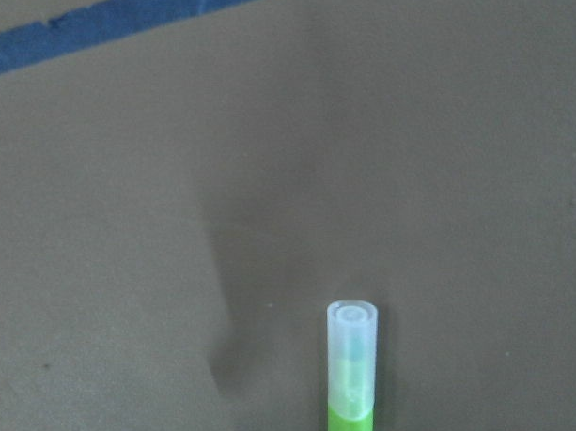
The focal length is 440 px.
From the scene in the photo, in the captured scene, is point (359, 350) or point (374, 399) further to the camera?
point (374, 399)

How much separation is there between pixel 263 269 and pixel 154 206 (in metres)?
0.041

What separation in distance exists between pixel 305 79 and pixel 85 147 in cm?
6.9

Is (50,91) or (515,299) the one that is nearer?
(50,91)

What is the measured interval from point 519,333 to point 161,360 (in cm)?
12.7

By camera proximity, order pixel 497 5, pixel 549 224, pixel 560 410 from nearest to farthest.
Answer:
1. pixel 497 5
2. pixel 549 224
3. pixel 560 410

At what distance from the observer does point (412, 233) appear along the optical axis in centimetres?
14.2

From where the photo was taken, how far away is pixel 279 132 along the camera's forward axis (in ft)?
0.430

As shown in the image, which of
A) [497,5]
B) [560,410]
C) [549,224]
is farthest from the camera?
[560,410]

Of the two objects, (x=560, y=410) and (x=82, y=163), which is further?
(x=560, y=410)

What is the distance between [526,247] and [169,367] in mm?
130

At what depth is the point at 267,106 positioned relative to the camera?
129 mm

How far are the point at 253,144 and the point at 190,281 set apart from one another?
5.1 centimetres

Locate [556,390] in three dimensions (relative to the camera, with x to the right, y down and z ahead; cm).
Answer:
(9.9, 6.4, 15.9)

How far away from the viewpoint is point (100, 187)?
0.446 ft

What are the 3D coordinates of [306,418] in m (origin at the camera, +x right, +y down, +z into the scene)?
(0.007, 0.076, 0.164)

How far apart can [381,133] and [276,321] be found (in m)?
0.072

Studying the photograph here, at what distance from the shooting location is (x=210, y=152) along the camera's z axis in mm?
133

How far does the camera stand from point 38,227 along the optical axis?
140 millimetres

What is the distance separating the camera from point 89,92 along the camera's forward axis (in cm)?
12.7

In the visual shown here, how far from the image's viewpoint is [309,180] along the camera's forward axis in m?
0.136

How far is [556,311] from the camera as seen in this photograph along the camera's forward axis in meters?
0.150

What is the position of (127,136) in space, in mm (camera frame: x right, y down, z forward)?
(-48, -24, 131)
